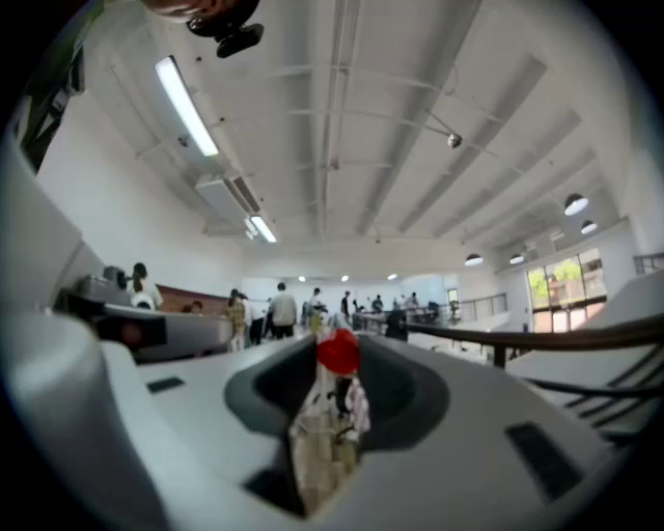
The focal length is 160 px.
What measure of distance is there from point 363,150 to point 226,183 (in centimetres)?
237.0

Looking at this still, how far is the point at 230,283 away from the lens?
445.7 centimetres

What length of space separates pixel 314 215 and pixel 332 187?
1127 millimetres

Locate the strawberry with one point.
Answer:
(337, 353)

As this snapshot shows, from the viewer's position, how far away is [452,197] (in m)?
3.565

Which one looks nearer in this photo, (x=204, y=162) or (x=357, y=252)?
(x=204, y=162)

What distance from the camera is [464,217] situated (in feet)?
13.445

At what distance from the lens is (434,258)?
5452 mm

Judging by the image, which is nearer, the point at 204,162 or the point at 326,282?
the point at 204,162

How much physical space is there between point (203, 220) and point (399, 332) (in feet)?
16.189

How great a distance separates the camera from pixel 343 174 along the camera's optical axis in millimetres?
2981

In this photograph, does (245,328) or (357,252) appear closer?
(245,328)

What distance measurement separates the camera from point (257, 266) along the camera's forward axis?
526.7 cm

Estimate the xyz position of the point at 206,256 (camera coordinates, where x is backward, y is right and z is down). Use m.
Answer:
(-3.508, -3.431, -0.159)

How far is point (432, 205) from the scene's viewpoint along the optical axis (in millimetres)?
3775

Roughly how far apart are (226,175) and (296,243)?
3605 mm

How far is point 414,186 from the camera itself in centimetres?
341.8

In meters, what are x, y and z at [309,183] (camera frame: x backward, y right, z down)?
(-3.072, -0.538, -1.681)
